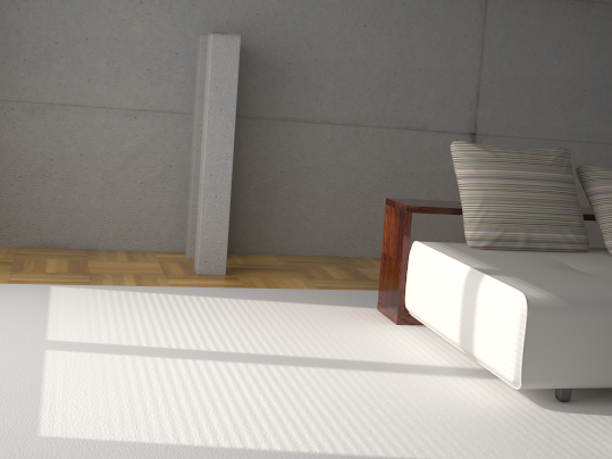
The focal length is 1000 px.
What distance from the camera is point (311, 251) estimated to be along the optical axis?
8287 mm

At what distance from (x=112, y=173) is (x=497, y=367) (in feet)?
13.6

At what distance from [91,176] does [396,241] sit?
9.36ft

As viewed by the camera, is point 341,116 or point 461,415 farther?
point 341,116

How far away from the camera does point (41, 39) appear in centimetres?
758

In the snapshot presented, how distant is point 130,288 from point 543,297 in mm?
3035

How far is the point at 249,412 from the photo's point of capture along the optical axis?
420 cm

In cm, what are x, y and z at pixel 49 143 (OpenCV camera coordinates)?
(-191, -64, 771)

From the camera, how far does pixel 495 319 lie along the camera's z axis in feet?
15.2

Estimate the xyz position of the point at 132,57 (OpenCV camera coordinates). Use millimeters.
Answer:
(-1311, -1308, 7743)

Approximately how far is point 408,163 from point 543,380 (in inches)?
162

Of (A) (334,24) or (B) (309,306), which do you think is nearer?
(B) (309,306)

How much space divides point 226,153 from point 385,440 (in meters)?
3.48

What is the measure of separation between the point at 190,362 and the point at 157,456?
1.24 m

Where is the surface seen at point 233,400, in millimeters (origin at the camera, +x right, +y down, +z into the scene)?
(-307, 731, 4354)

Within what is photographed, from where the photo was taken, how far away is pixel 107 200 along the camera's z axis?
7860mm

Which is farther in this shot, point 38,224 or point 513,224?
point 38,224

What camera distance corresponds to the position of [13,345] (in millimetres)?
5013

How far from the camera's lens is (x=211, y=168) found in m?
7.04

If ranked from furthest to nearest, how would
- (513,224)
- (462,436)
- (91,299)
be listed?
(91,299)
(513,224)
(462,436)

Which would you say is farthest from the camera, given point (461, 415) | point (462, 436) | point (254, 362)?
point (254, 362)

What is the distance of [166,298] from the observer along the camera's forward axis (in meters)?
6.31

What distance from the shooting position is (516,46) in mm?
8421
